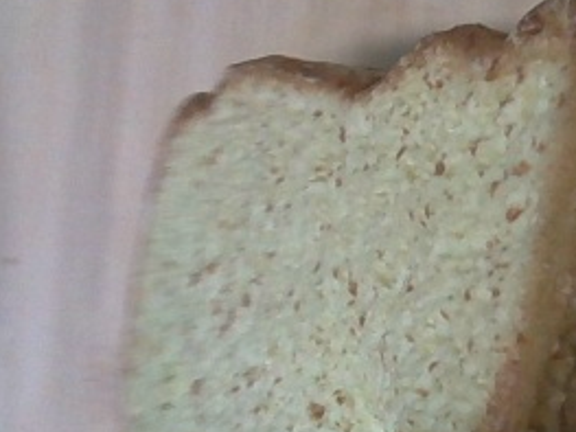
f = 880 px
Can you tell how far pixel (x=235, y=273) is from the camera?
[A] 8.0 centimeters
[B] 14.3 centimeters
[B]
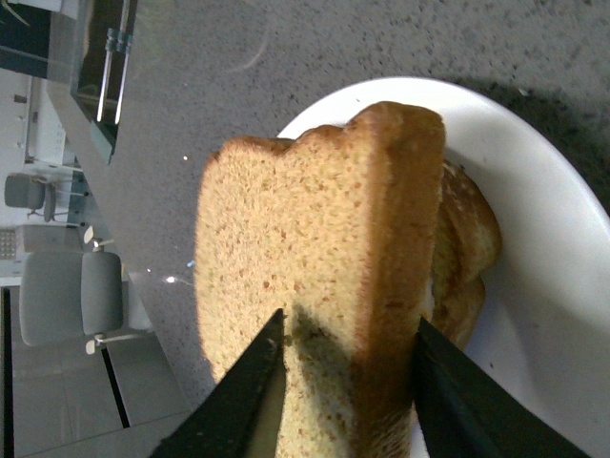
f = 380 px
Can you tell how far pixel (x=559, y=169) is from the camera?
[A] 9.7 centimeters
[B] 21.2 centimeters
[A]
